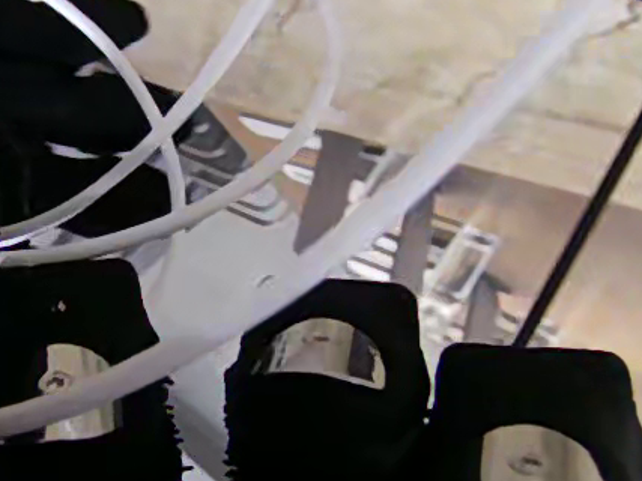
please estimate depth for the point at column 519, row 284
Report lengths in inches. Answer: Close to 23.9 in.
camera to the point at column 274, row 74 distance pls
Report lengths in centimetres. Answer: Roughly 65.2 cm.
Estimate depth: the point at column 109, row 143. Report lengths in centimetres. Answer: About 21.9 cm from the camera.
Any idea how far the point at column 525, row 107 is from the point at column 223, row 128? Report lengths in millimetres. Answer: I'd say 475 mm.
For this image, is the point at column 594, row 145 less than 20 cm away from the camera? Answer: No
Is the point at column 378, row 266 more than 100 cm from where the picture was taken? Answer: No
